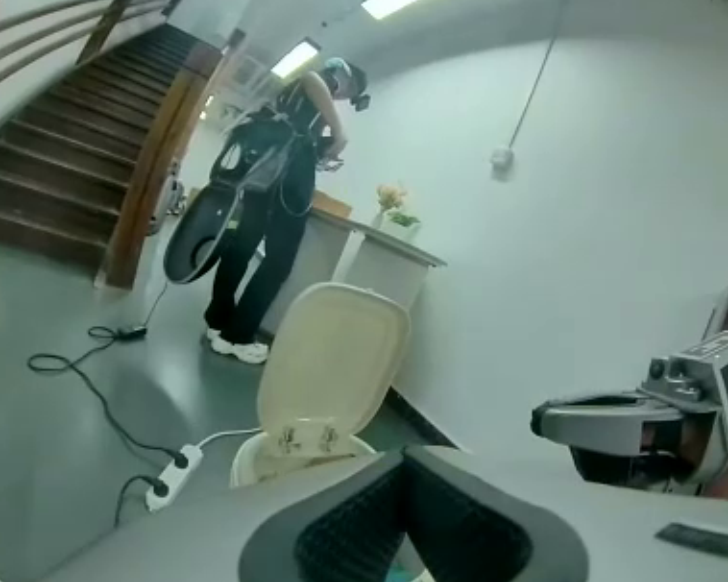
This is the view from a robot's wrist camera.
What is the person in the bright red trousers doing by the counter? The trousers are black, not red, and the person is standing at the counter looking down at their hands.
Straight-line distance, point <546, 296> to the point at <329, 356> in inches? About 38 inches.
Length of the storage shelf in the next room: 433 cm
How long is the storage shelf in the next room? The storage shelf in the next room is 433 cm long.
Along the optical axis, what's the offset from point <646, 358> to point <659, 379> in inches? About -20 inches.
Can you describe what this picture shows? It is a wide, tilted view of an indoor space with a wooden staircase, a person wearing headgear at a counter, an open cream-coloured lid on a bin or toilet-like container, and gripper parts in the foreground.
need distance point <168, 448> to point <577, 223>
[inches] About 62 inches.
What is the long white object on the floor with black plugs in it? It is a power strip.
